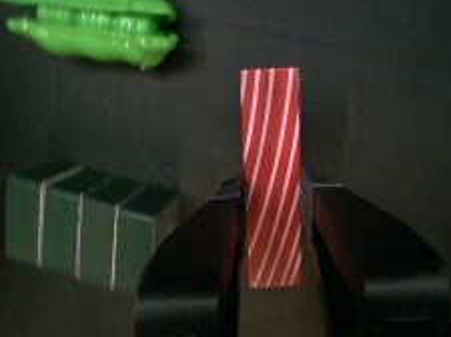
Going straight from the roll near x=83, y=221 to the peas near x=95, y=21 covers 0.082 m.
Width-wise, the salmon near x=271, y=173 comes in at 0.023 m.
